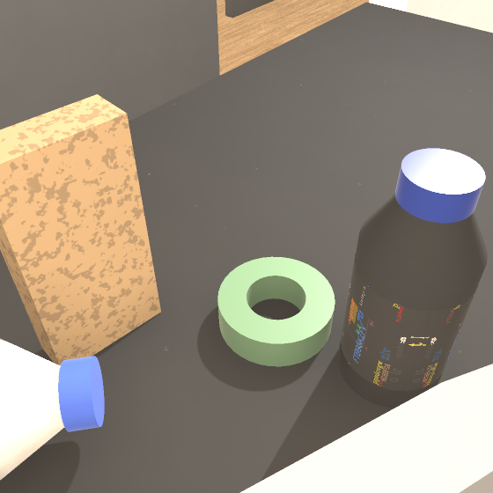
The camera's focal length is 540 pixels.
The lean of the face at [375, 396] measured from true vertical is 0°.
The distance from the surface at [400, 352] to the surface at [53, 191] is 6.3 in.
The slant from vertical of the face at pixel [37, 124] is 90°.
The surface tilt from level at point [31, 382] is 34°.
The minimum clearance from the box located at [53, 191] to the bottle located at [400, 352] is 4.0 in.
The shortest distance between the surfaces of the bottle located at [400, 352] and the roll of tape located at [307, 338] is 0.3 in.
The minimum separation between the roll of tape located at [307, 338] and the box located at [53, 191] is 1.3 in.
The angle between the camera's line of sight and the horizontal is 42°.
